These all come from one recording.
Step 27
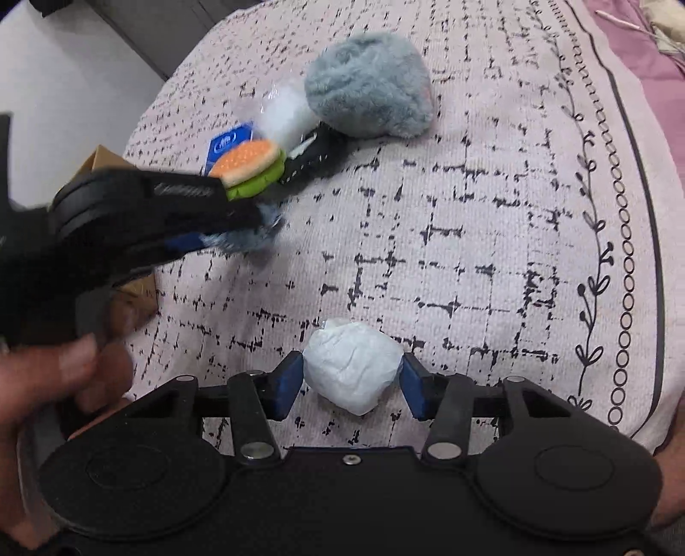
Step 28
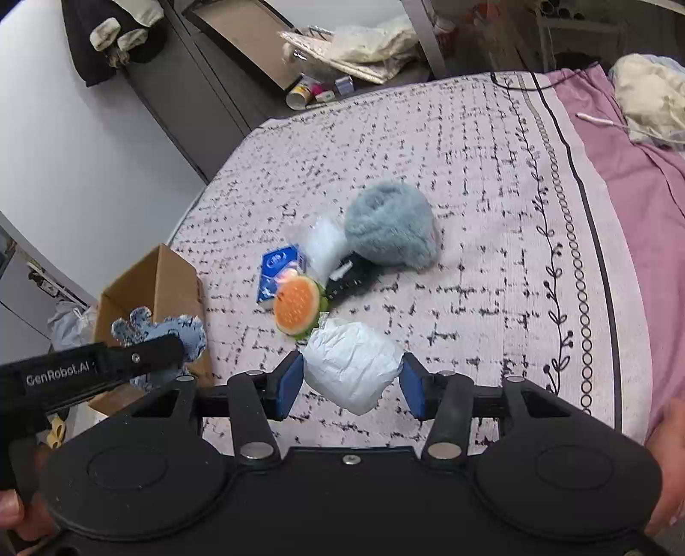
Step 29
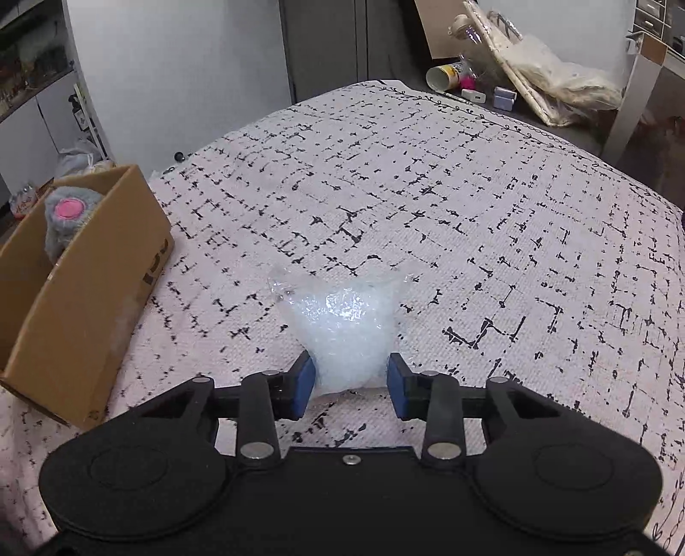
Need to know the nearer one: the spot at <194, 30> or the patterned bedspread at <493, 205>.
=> patterned bedspread at <493, 205>
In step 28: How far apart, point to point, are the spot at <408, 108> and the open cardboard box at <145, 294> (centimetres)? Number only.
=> 53.3
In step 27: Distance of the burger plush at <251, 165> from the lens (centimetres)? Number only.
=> 20.2
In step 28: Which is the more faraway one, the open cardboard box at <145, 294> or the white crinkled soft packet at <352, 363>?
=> open cardboard box
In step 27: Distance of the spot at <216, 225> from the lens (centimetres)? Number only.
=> 13.8
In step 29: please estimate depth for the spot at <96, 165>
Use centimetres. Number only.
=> 92.8
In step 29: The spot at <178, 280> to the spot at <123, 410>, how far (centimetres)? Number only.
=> 12.1
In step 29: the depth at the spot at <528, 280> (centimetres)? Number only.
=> 21.2
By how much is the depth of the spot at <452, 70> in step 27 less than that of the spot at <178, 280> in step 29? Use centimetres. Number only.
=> 3.7
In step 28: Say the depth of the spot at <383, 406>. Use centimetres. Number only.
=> 23.9
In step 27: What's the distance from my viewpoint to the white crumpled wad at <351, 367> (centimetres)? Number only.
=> 12.8
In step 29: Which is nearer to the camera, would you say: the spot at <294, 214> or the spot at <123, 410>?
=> spot at <123, 410>
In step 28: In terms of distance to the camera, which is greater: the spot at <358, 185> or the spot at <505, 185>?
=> spot at <358, 185>
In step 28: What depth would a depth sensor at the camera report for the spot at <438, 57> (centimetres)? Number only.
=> 61.8
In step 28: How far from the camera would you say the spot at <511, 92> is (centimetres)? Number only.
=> 42.7
